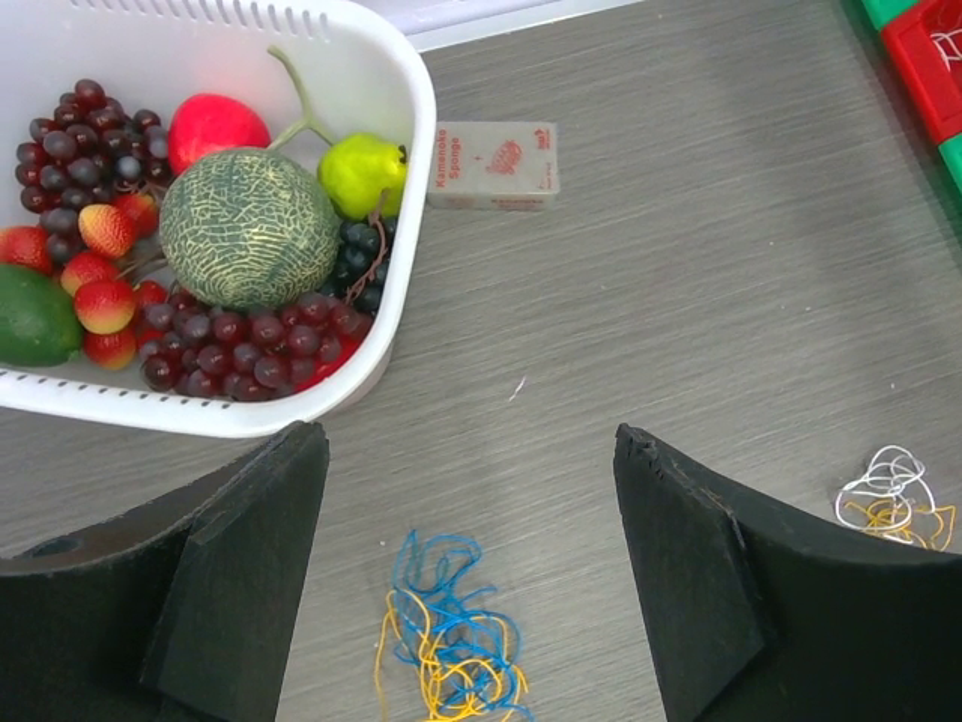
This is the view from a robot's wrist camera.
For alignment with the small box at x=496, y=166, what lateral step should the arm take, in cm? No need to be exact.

For the small box at x=496, y=166: 2 centimetres to the right.

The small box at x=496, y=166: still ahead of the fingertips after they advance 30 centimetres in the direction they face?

Yes.

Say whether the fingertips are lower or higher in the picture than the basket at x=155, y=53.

The fingertips are lower in the picture.

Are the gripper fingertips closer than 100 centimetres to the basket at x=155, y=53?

Yes.

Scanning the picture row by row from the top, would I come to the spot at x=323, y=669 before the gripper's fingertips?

No.

